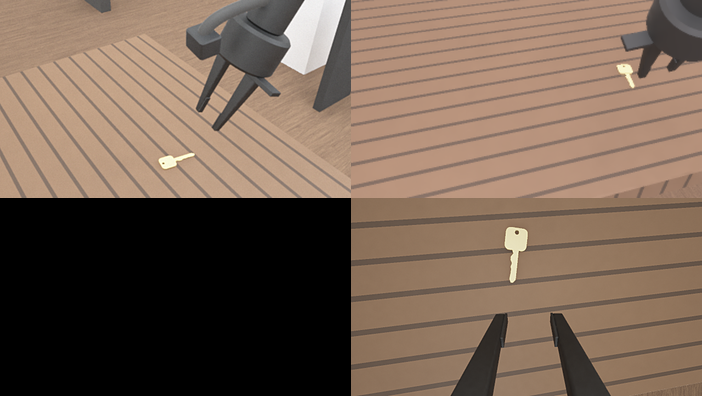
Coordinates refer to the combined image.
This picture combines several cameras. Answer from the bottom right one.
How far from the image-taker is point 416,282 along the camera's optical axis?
15.4 centimetres

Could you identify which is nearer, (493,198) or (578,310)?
(493,198)

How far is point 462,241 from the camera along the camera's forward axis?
155 millimetres

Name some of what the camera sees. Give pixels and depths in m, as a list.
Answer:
- key [515, 246]: 0.158 m

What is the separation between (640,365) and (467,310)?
194 mm

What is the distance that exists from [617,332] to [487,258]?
6.01 inches

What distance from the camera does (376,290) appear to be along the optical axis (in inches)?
5.92

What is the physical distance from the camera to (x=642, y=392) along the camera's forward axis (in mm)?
195

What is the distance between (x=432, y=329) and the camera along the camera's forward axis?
0.160 m

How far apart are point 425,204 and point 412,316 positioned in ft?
0.323

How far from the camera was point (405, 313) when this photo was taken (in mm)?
155

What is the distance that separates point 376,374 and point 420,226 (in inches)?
5.50

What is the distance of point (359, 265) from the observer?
14.7cm

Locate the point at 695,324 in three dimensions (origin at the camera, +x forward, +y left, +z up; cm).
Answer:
(19.4, -18.9, -3.0)

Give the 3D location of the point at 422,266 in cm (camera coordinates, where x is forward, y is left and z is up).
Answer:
(15.3, 9.2, 2.7)

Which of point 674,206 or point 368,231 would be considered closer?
point 368,231

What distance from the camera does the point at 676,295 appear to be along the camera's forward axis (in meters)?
0.187

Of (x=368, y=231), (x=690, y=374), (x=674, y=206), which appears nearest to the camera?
(x=368, y=231)
